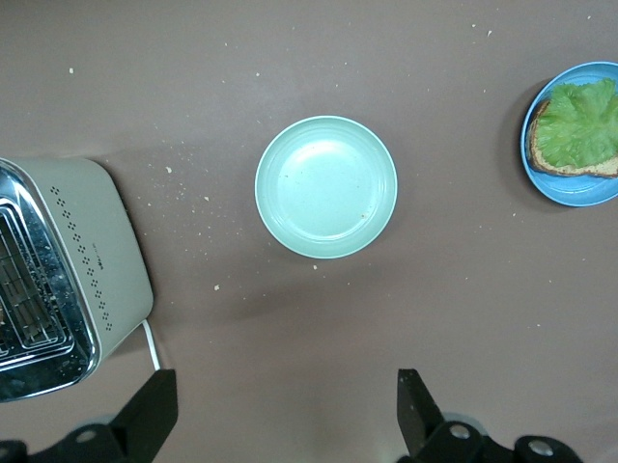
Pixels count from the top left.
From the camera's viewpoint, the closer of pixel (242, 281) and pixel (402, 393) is pixel (402, 393).
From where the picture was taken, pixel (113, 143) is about 51.6 cm away.
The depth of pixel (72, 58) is 49.2 cm.
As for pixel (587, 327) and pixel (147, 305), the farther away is pixel (587, 327).
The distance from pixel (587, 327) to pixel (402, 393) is 63.3 cm.
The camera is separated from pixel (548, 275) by 58.8 cm.
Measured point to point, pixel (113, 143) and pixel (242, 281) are 26.6 cm apart.
